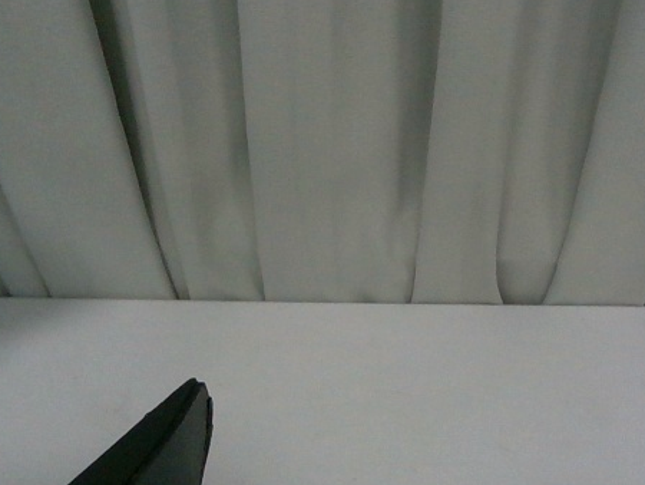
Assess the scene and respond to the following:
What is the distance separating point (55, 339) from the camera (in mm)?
541

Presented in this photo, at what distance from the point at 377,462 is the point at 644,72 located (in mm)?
339

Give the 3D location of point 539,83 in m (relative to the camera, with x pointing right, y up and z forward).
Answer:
(0.165, 0.121, 0.423)

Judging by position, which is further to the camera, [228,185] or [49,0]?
[228,185]

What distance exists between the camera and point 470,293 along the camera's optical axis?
542 millimetres

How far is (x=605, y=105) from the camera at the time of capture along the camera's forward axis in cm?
41.2

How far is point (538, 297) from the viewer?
54.2cm

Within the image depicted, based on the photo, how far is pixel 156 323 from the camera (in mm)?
554

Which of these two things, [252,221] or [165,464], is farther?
[252,221]

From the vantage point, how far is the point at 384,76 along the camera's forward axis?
429 millimetres

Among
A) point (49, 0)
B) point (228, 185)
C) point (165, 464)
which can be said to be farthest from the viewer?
point (228, 185)

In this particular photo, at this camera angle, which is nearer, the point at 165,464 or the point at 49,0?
the point at 165,464

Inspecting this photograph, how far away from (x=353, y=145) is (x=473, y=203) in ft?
0.373

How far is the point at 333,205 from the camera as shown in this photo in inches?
19.39

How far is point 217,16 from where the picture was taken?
16.46 inches

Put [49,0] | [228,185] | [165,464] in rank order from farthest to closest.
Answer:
[228,185] → [49,0] → [165,464]

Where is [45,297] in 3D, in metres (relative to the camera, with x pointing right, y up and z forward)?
(-0.280, -0.056, 0.599)

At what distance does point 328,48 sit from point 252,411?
0.281 meters

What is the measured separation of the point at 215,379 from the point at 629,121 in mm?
388

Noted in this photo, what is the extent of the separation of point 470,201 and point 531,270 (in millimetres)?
104

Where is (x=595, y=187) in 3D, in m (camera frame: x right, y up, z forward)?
(0.223, 0.045, 0.450)

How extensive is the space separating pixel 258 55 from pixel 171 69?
2.67 inches

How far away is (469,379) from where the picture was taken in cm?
46.6
